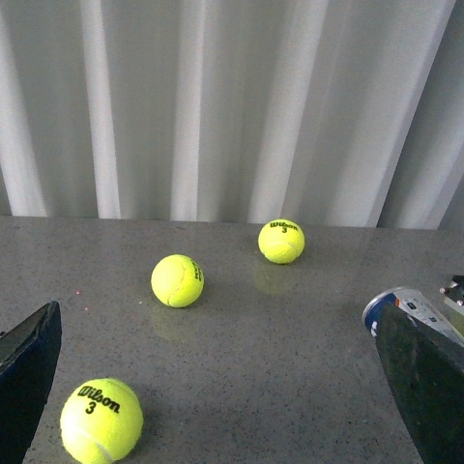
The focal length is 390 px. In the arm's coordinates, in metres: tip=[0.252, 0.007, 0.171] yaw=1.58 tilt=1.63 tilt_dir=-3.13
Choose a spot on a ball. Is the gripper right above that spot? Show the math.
Ball: at (101, 420)
Spot straight below the gripper: below the picture
Error right in the picture ≈ -0.066 m
Error up in the picture ≈ 0.128 m
Picture right, in the arm's axes = (cos(yaw), sin(yaw)) = (cos(1.58), sin(1.58)) = (-0.009, 1.000)
Picture up, in the arm's axes = (-sin(yaw), cos(yaw)) = (-1.000, -0.009)
Move = error right × picture right + error up × picture up = -0.066 × (-0.009, 1.000) + 0.128 × (-1.000, -0.009) = (-0.127, -0.067) m
Target = tip + move = (0.252, 0.007) + (-0.127, -0.067) = (0.125, -0.060) m
Distance to move = √((-0.127)² + (-0.067)²) = 0.144 m
Lined up (within 0.02 m)? 0.144 ≥ 0.02, so no
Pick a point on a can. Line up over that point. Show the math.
Can: at (407, 299)
Spot straight below the gripper: below the picture
Error right in the picture ≈ 0.247 m
Error up in the picture ≈ 0.267 m
Picture right, in the arm's axes = (cos(yaw), sin(yaw)) = (cos(1.58), sin(1.58)) = (-0.009, 1.000)
Picture up, in the arm's axes = (-sin(yaw), cos(yaw)) = (-1.000, -0.009)
Move = error right × picture right + error up × picture up = 0.247 × (-0.009, 1.000) + 0.267 × (-1.000, -0.009) = (-0.269, 0.245) m
Target = tip + move = (0.252, 0.007) + (-0.269, 0.245) = (-0.017, 0.252) m
Distance to move = √((-0.269)² + 0.245²) = 0.364 m
Lined up to begin with (within 0.02 m)? 0.364 ≥ 0.02, so no
